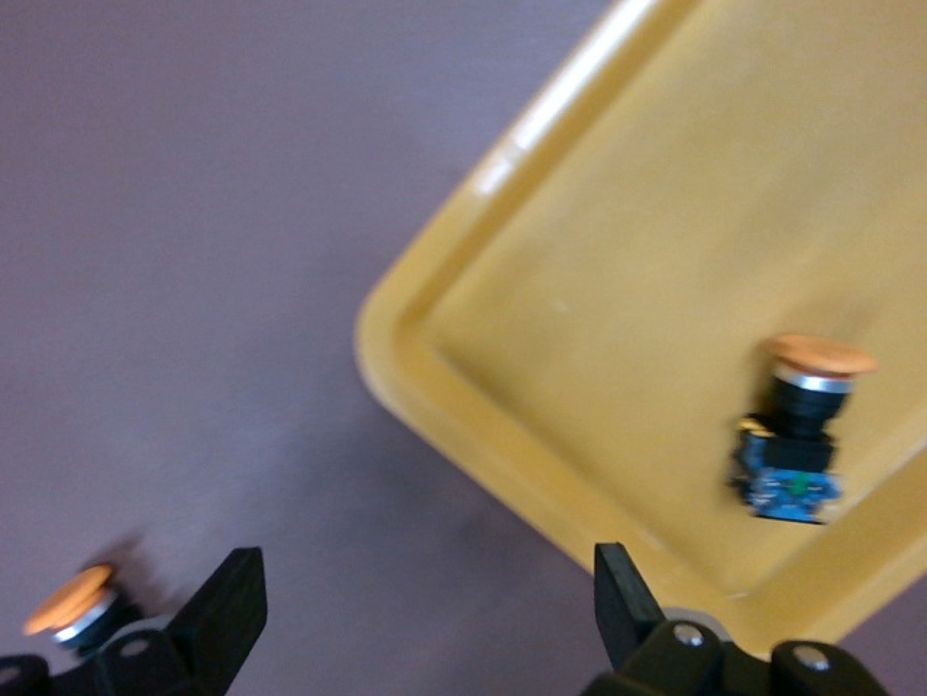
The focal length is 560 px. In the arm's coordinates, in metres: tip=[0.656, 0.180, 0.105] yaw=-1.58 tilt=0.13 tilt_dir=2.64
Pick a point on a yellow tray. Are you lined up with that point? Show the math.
Yellow tray: at (652, 261)
Going straight down, the gripper lands at: (451, 446)
Gap right in the image ≈ 0.089 m
Gap up in the image ≈ 0.076 m
Image right, in the arm's axes = (cos(yaw), sin(yaw)) = (cos(-1.58), sin(-1.58)) = (-0.009, -1.000)
Image up, in the arm's axes = (-sin(yaw), cos(yaw)) = (1.000, -0.009)
Move = gap right × image right + gap up × image up = 0.089 × (-0.009, -1.000) + 0.076 × (1.000, -0.009) = (0.075, -0.090) m
New position = tip + move = (0.656, 0.180) + (0.075, -0.090) = (0.731, 0.090) m
Length of the move = √(0.075² + (-0.090)²) = 0.117 m
Lined up (within 0.02 m)? 0.117 ≥ 0.02, so no
